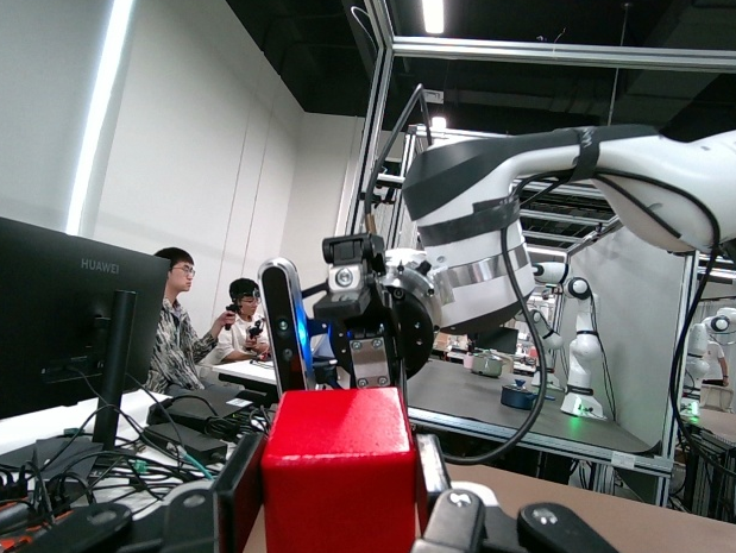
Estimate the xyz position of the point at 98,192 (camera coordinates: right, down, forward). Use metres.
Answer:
(-1.544, -0.483, 2.624)

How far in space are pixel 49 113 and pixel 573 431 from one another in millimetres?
2979

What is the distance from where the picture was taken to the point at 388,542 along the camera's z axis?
14.7 centimetres

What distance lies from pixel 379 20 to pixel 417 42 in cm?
15.8

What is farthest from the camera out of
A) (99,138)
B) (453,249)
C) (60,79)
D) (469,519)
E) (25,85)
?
(99,138)

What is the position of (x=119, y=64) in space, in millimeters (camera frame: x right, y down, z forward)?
(-1412, -1202, 2615)

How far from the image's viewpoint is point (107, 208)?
2801mm

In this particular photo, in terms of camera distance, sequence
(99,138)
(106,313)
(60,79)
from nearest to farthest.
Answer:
(106,313)
(60,79)
(99,138)

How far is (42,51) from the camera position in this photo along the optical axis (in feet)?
7.526

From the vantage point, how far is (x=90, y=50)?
8.340 feet

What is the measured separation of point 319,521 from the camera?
0.144m

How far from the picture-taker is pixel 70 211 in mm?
2559

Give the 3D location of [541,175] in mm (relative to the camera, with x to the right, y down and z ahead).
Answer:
(159, -92, 423)

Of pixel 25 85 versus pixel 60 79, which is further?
pixel 60 79

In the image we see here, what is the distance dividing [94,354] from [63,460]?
217 millimetres

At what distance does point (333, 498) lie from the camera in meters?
0.143

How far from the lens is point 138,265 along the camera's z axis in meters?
1.014

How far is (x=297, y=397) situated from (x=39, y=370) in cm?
80.5

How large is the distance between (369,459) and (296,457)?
23mm

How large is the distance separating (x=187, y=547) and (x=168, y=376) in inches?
100.97

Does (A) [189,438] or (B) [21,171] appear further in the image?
(B) [21,171]

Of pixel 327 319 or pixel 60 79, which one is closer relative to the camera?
pixel 327 319

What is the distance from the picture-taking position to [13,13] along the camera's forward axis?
2157 millimetres
